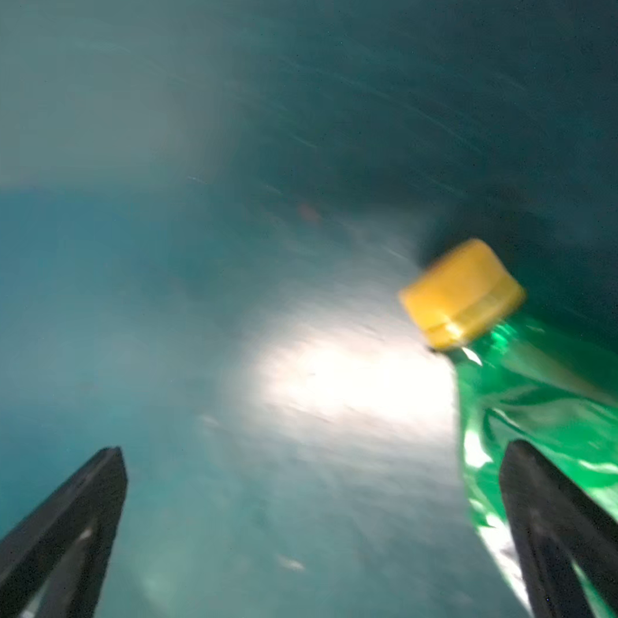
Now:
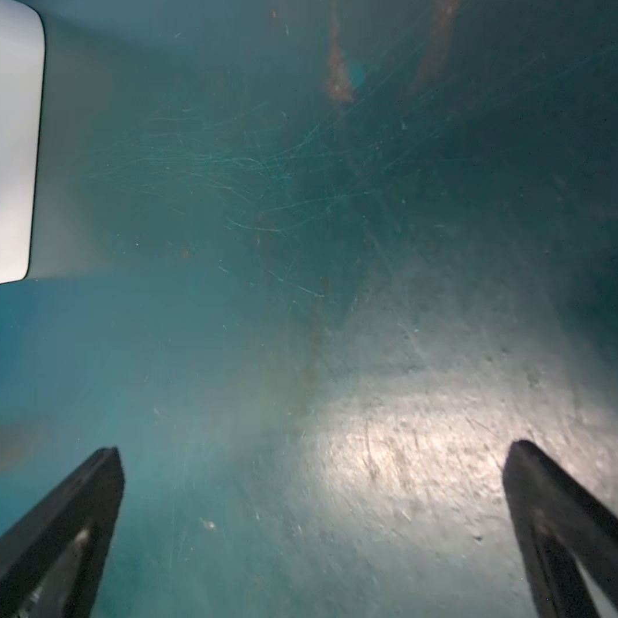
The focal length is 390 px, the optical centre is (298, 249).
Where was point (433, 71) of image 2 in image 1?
out of view
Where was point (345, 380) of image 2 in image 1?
hidden
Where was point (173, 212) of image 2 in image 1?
[296, 139]
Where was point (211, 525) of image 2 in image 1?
[298, 563]
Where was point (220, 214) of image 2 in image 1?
[411, 161]
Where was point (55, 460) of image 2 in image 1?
[3, 442]
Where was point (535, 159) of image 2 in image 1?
out of view
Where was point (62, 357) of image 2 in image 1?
[21, 317]
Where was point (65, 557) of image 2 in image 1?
on the gripper
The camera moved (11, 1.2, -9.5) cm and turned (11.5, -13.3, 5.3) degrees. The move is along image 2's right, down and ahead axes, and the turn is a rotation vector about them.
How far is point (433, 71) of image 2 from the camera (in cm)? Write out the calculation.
Same point in image 1: out of view, so can't triangulate
Depth ≈ 14.4 cm
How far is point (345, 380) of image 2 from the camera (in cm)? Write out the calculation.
Same point in image 1: hidden, so can't triangulate
Depth ≈ 17.8 cm
